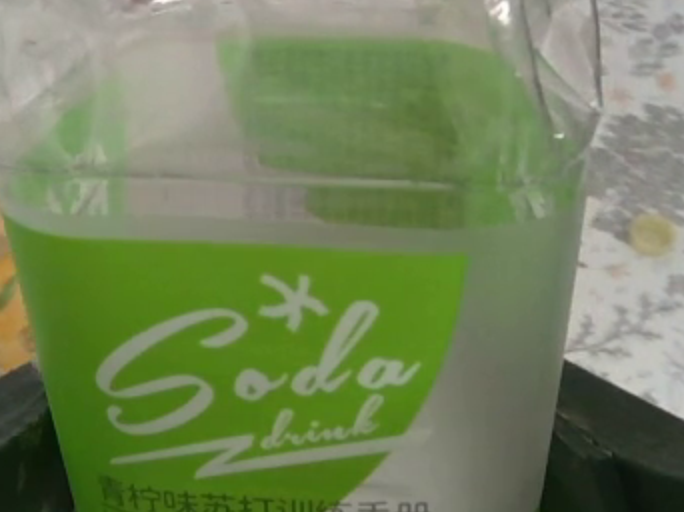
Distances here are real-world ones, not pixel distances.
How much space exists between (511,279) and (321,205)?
0.018 m

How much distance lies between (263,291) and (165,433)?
18 mm

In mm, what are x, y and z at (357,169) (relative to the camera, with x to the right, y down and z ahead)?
(1, -7, 63)

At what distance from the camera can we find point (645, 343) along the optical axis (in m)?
0.521

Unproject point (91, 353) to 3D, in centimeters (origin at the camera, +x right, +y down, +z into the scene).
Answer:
(-2.3, 0.9, 7.0)

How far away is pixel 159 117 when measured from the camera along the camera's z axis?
0.215ft

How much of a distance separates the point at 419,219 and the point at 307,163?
0.010 meters

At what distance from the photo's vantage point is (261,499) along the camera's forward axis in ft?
0.244

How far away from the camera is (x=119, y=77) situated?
2.68 inches

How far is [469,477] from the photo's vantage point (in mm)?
77

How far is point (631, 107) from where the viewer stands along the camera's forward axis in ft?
2.127

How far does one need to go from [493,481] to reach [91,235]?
45mm

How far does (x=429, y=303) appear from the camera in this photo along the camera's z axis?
66 millimetres

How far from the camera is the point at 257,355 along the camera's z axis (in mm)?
68

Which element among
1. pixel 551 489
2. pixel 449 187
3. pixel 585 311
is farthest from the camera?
pixel 585 311

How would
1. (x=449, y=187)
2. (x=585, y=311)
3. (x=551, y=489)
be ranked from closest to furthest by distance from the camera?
1. (x=449, y=187)
2. (x=551, y=489)
3. (x=585, y=311)

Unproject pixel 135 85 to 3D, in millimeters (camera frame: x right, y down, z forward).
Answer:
(-18, -15, 67)

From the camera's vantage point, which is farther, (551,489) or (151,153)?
(551,489)

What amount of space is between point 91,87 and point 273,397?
32mm

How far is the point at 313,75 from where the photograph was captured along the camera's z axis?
0.065 m

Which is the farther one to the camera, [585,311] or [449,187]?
[585,311]
